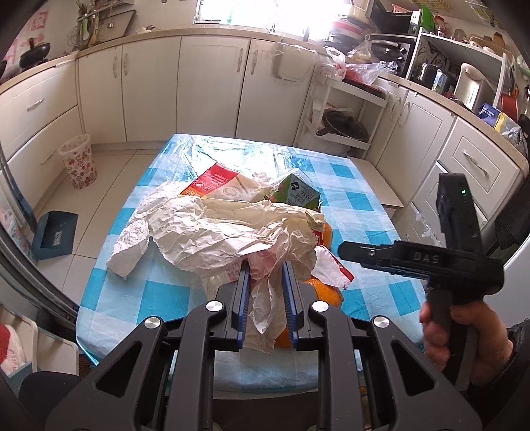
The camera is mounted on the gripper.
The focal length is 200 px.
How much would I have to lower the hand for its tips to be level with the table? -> The tool tip's height over the table is 10.2 centimetres.
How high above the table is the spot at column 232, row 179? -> Measured up from the table, the spot at column 232, row 179 is at 6.7 centimetres.
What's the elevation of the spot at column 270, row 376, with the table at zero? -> Relative to the table, the height of the spot at column 270, row 376 is 0.0 centimetres.
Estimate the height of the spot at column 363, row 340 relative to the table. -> The spot at column 363, row 340 is 14.8 centimetres above the table.
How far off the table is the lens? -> The camera is 21.6 centimetres above the table.
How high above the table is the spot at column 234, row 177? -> The spot at column 234, row 177 is 6.9 centimetres above the table.
